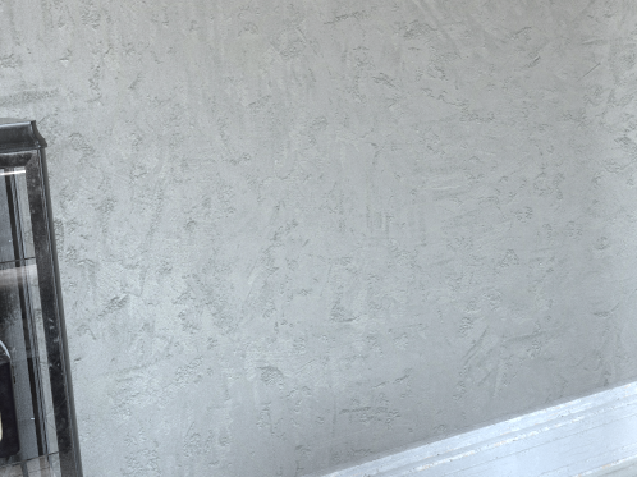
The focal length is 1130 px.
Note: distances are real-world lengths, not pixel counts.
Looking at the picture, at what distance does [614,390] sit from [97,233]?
195cm

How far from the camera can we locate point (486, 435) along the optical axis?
12.2 ft

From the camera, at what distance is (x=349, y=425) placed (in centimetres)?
352

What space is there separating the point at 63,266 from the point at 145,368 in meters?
0.37

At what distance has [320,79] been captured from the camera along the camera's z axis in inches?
131

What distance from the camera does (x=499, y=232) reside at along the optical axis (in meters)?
3.71

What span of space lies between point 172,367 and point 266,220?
49 centimetres

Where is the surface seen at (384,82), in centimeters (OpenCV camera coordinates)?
(20, -48, 344)

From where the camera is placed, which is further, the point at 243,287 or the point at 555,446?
the point at 555,446

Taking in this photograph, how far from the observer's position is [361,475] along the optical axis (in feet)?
11.5

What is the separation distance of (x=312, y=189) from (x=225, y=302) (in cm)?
42

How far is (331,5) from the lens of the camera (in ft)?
10.9

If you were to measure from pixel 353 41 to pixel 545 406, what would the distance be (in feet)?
4.68

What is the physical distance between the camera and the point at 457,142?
141 inches

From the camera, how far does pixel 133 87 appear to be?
3.07m

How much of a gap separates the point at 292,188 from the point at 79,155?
0.63 m

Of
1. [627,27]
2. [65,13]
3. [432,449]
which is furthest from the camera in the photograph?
[627,27]

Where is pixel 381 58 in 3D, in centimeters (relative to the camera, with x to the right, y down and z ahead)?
(19, -55, 343)

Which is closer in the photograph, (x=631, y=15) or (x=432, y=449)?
(x=432, y=449)

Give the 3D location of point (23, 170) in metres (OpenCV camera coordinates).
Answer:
(-0.60, -0.14, 2.35)

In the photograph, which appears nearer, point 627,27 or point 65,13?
point 65,13

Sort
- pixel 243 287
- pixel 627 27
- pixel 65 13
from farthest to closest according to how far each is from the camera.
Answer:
pixel 627 27 > pixel 243 287 > pixel 65 13

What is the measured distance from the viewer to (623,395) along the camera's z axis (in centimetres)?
401
